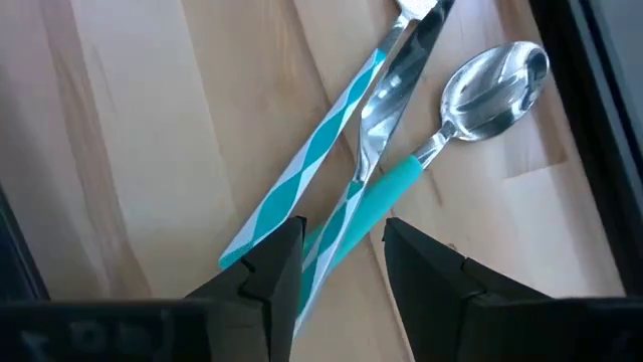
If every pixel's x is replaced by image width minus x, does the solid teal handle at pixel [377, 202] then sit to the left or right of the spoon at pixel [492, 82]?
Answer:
right
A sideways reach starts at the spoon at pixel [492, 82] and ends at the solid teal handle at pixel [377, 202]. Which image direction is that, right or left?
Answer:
left
